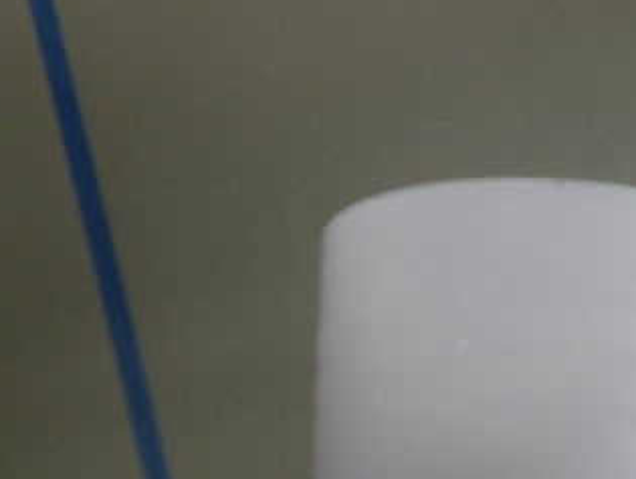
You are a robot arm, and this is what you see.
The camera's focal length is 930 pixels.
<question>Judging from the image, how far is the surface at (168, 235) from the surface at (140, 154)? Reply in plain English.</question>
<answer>The real-world distance between the surface at (168, 235) and the surface at (140, 154) is approximately 37 millimeters.</answer>
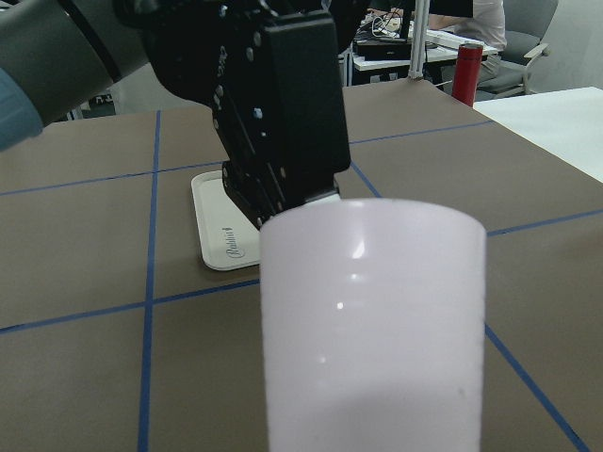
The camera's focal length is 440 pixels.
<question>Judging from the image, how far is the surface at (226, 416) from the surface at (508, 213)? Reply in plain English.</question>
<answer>The real-world distance between the surface at (226, 416) and the surface at (508, 213) is approximately 548 millimeters.</answer>
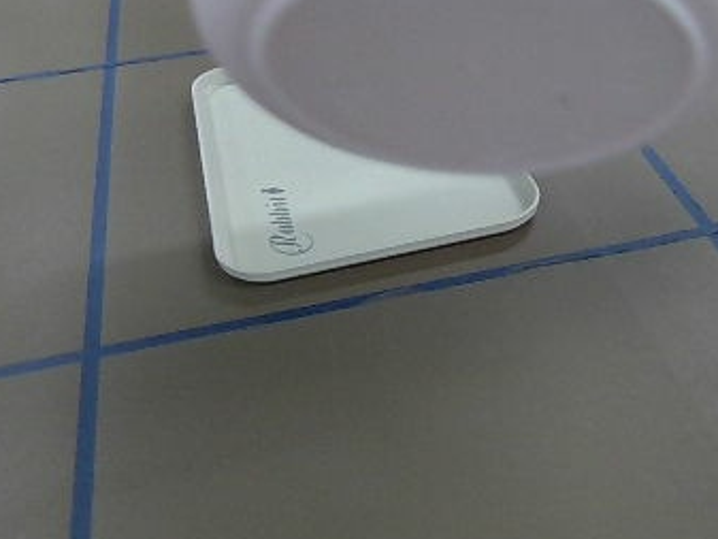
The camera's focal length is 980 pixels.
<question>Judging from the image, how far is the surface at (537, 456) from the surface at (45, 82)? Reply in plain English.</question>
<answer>The real-world distance between the surface at (537, 456) and the surface at (45, 82) is approximately 615 millimeters.</answer>
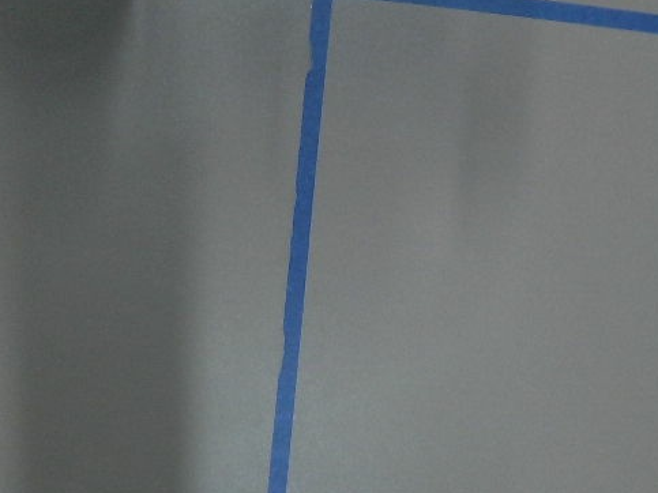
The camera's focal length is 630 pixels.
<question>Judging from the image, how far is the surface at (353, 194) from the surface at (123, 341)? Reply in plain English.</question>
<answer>The real-world distance between the surface at (353, 194) and the surface at (123, 341) is approximately 143 millimeters.</answer>
